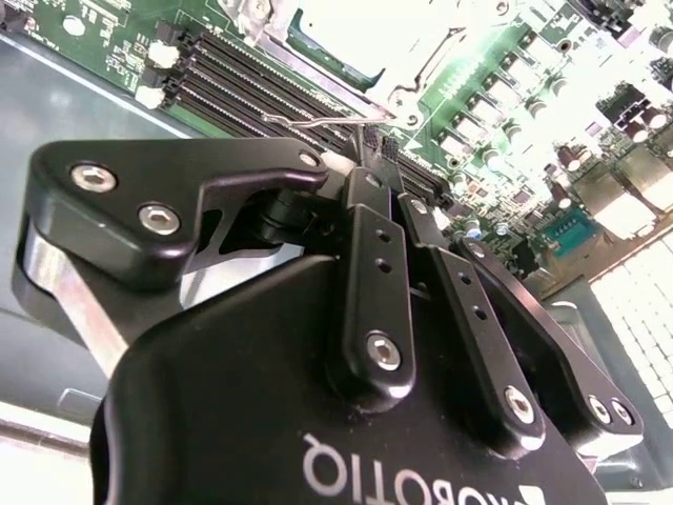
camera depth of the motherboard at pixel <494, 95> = 179 millimeters
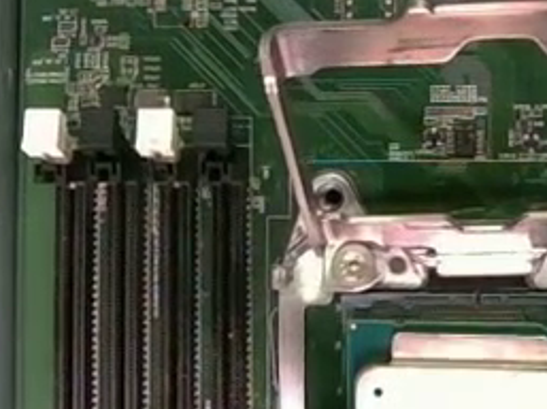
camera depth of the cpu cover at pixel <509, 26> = 155 millimeters
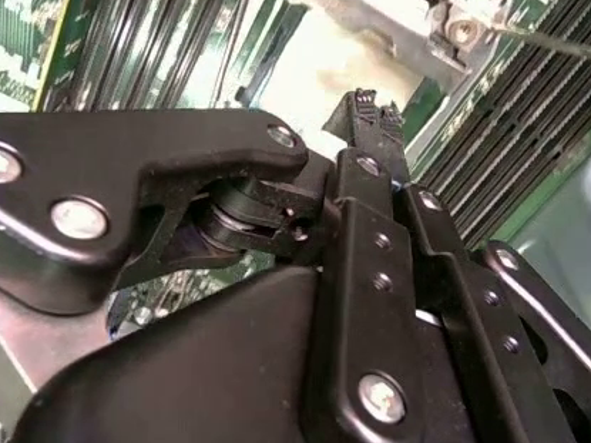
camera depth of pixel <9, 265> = 71 millimeters
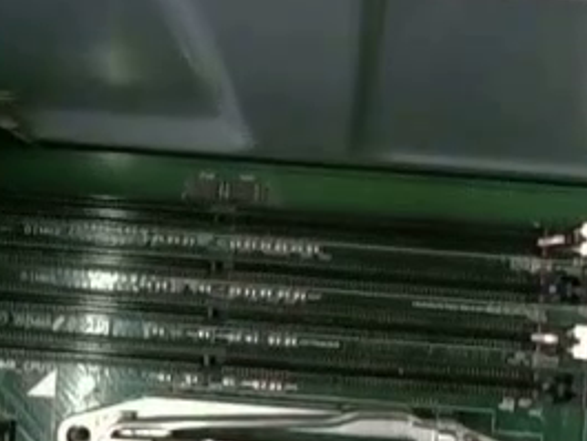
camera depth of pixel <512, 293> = 185 millimeters
